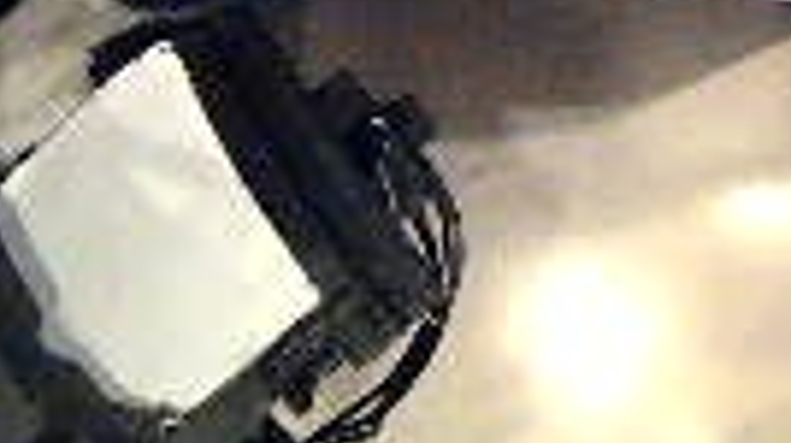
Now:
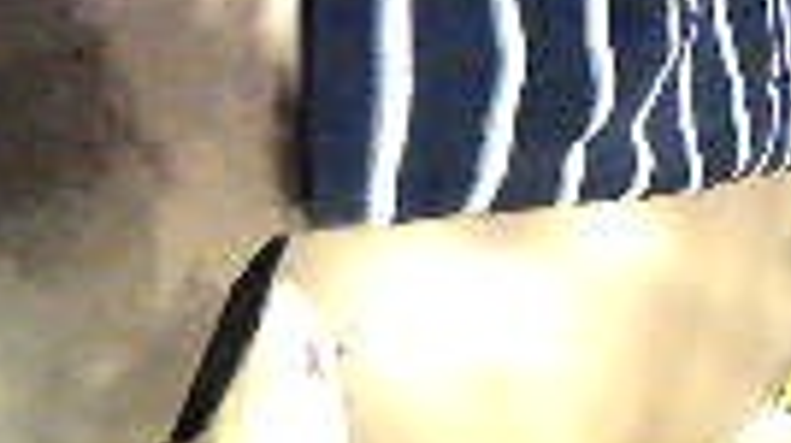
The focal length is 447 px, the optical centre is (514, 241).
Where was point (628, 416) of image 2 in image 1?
[790, 348]
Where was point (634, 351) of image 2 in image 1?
[783, 268]
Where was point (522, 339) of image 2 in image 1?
[651, 259]
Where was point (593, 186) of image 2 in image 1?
moved
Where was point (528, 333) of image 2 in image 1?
[656, 252]
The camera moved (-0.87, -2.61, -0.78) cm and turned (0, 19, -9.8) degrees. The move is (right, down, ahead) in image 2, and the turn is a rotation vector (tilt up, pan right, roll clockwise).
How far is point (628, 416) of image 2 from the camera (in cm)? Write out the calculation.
In image 1: (790, 348)
Lens distortion: too large to triangulate
Depth by eye ≈ 21.5 cm
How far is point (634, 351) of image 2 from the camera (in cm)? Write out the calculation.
In image 1: (783, 268)
Lens distortion: too large to triangulate
Depth by eye ≈ 19.8 cm
